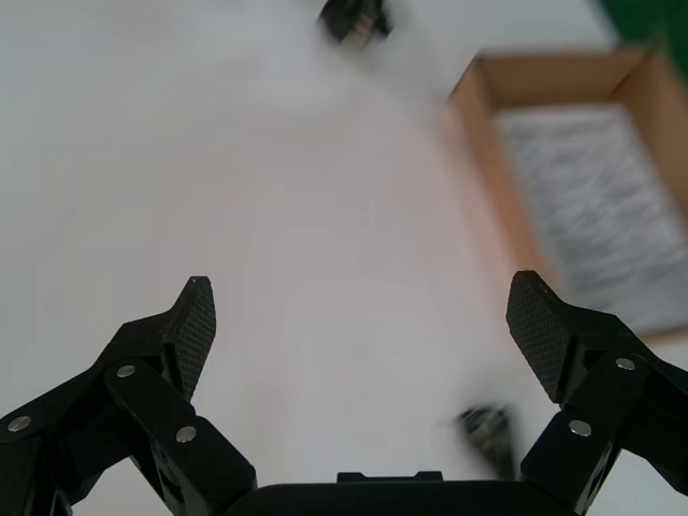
1. Depth reading at pixel <287, 238>? I need it in cm. Just the number.
35.5
2. What's farther from the viewpoint: pixel <234, 94> or pixel <29, 261>?
pixel <234, 94>
3. Has pixel <413, 328> got more than 50 cm of space between it and the camera? Write 1 for yes and 0 for no.
0
4. Distance from pixel <287, 238> to pixel <560, 214>? I need it in cm. Just the number.
24.4
5. Would you say pixel <560, 214> or pixel <8, 403> is farther from the camera?
pixel <560, 214>
